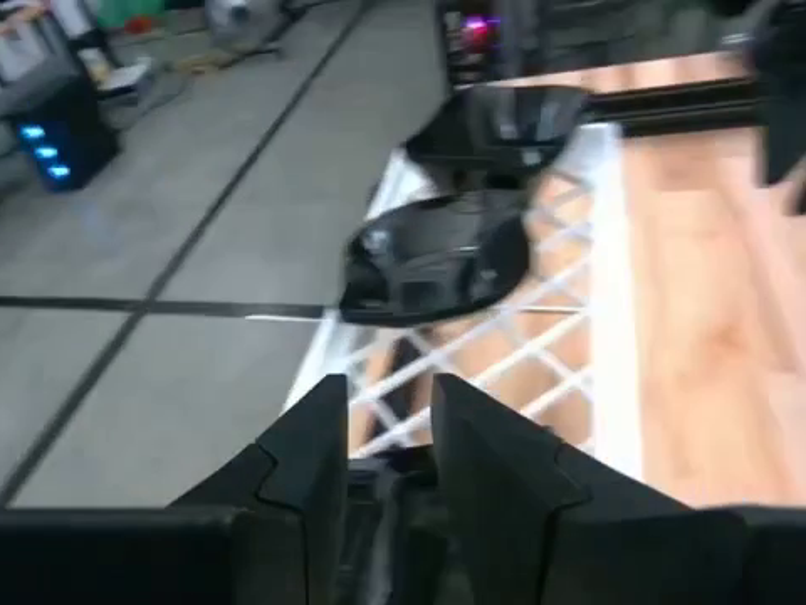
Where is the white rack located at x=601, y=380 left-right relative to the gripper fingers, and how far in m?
right: 0.094

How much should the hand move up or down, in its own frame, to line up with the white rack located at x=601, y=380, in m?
down: 0.047

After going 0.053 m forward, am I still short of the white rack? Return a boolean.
True

